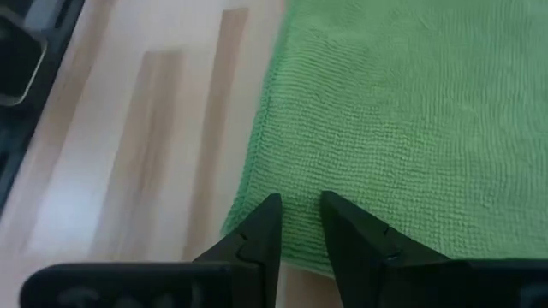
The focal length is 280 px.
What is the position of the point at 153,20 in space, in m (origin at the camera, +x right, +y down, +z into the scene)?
(-0.062, -0.069, 0.141)

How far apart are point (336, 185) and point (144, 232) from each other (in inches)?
2.98

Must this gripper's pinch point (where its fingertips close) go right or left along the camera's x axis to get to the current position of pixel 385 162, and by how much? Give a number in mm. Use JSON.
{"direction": "right", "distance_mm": 31}

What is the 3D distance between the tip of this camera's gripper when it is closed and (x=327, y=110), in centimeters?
3.8

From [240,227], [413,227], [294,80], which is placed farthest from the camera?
[294,80]

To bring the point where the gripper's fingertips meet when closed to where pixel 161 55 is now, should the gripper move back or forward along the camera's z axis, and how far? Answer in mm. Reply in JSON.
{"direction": "forward", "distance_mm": 24}

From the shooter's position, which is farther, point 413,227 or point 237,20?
point 237,20

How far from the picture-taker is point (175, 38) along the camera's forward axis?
13.5 centimetres

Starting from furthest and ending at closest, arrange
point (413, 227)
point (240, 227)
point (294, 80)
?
point (294, 80) > point (413, 227) > point (240, 227)

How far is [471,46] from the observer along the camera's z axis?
0.11 m

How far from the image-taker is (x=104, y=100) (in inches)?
5.09

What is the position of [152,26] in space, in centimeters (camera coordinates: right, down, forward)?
(-6.2, -6.6, 14.0)

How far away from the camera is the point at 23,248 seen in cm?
11.2

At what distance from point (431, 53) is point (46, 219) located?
0.17 meters

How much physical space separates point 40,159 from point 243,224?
11.1 cm

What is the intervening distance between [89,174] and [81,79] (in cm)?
5.1

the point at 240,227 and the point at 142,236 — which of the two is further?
the point at 142,236

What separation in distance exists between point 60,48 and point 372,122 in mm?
163

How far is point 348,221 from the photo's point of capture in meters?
0.08

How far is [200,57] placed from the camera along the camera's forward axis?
129 millimetres

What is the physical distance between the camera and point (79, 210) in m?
0.11

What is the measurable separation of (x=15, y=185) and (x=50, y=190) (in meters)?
0.02

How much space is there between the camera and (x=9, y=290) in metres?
0.11

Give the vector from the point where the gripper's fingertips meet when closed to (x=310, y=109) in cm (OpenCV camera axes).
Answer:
(0.3, -3.8, 0.4)

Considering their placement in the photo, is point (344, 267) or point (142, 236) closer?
point (344, 267)

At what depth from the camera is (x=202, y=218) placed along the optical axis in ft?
0.34

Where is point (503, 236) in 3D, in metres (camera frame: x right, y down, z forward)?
(0.075, 0.027, 0.091)
